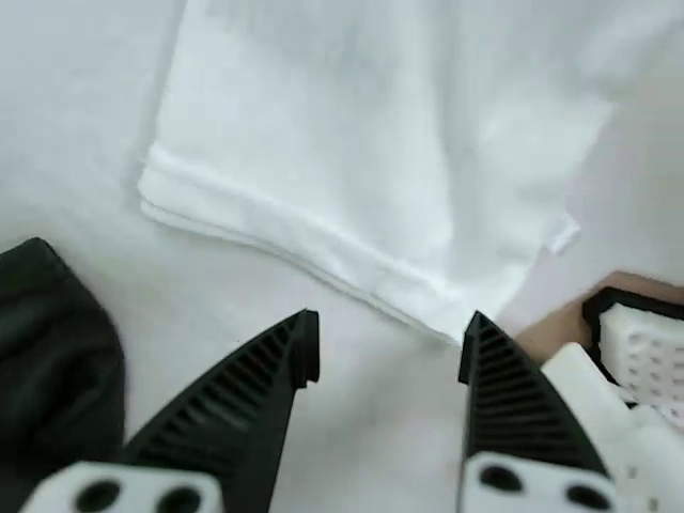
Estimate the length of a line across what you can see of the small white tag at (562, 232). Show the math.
Physical size ≈ 1.5 cm
Opposite edges: (547, 248), (574, 221)
Size in the image = √((574 - 547)² + (248 - 221)²) = 38 px
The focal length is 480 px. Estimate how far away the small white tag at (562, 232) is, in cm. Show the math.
Depth = focal length · physical size / size in the image = 480 · 1.5 / 38 = 18.9 cm
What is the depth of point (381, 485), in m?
0.259
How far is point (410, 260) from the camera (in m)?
0.202
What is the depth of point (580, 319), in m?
0.221
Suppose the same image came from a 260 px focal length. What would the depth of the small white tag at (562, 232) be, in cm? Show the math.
Depth = focal length · physical size / size in the image = 260 · 1.5 / 38 = 10.3 cm
